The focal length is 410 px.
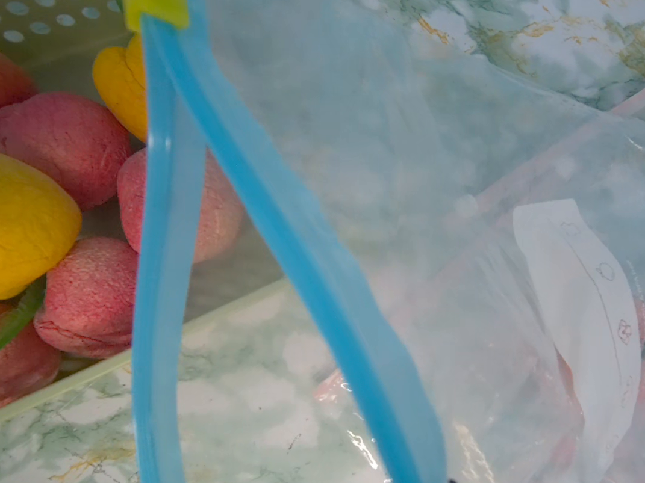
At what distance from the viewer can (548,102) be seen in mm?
304

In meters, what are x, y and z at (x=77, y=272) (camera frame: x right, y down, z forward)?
(-0.123, 0.017, 0.249)

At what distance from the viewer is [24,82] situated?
29.7cm

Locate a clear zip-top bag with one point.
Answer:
[383, 174]

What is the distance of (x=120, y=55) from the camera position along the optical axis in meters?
0.27

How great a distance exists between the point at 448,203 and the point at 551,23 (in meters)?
0.17

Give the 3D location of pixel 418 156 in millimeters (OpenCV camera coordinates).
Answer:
(75, -60, 304)

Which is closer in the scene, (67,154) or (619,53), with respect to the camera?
(67,154)

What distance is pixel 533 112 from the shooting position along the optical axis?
11.94 inches

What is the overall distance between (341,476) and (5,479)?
0.20 metres

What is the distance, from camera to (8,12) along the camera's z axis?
299mm

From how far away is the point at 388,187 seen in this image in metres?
0.30

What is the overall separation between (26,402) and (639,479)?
1.265ft

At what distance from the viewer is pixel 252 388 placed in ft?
0.94

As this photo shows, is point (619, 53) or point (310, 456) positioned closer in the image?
point (310, 456)

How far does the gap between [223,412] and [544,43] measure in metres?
0.36

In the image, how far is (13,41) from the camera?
0.32m
